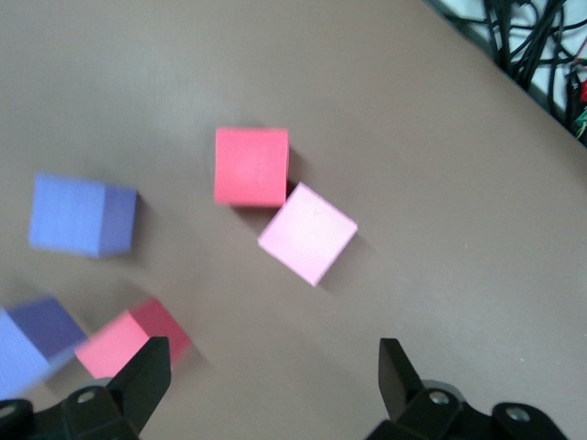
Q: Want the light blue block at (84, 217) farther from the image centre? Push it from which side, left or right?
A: Right
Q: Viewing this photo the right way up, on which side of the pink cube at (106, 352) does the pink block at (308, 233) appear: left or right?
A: Right
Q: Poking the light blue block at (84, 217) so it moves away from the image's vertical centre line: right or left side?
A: Right
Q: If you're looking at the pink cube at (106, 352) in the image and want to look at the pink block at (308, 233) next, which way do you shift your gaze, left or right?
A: Right
